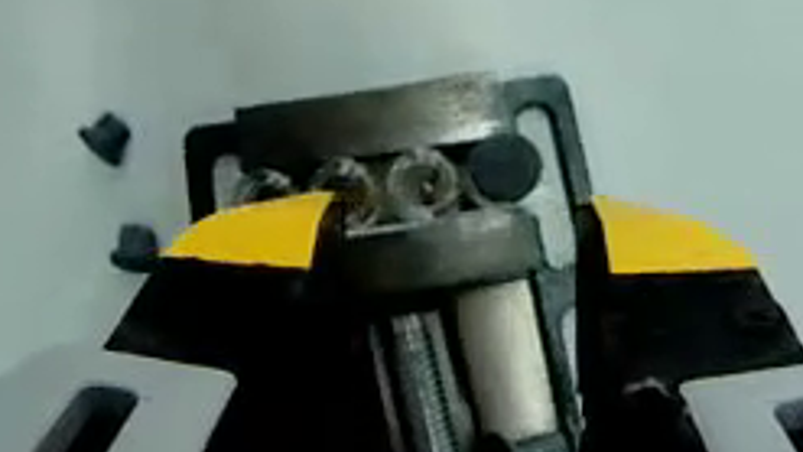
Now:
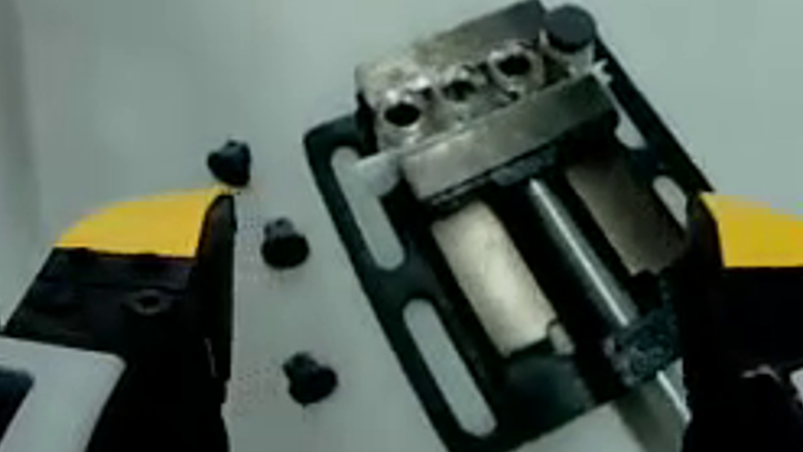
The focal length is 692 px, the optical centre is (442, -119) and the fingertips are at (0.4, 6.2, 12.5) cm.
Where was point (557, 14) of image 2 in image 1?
[494, 147]
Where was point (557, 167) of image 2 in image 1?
[442, 304]
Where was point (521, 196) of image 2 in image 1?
[388, 325]
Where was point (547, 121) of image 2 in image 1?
[443, 260]
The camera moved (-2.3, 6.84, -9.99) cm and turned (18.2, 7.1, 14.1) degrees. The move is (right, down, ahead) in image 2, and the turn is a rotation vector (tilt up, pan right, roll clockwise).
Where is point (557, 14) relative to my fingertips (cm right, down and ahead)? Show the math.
In image 1: (494, 147)
Lens distortion: small
With the camera's turn undone = (494, 147) rotated by (-18.2, -7.1, -14.1) degrees = (516, 424)
Disparity in y = 424 - 14 = 410 px
Pixels from centre = 424 - (-119) = 543 px
Depth = (focal length * move down - pixels from centre * move ahead) / disparity = (692 * 6.84 - 543 * (-9.99)) / 410 = (4733.28 - (-5424.57)) / 410 = 10157.85 / 410 = 24.8 cm
Right of the camera = (x - centre x) * depth / focal length = (557 - 442) * 24.8 / 692 = 4.1 cm
Down from the camera = (y - centre y) * depth / focal length = (14 - (-119)) * 24.8 / 692 = 4.8 cm
From the fingertips = (right, down, depth) - fingertips = (4.1, 4.8, 24.8) - (0.4, 6.2, 12.5) = (3.7, -1.4, 12.3) cm
Would closing now pinch that exact spot? no
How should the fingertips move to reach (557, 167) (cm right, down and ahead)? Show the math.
In image 1: (442, 304)
Lens distortion: too large to triangulate
Depth by eye: about 22.9 cm
Right of the camera: about 4.1 cm
Down from the camera: about 10.2 cm
From the fingertips = (right, down, depth) - fingertips = (4.1, 10.2, 22.9) - (0.4, 6.2, 12.5) = (3.7, 4.0, 10.4) cm
Would closing now pinch that exact spot? no
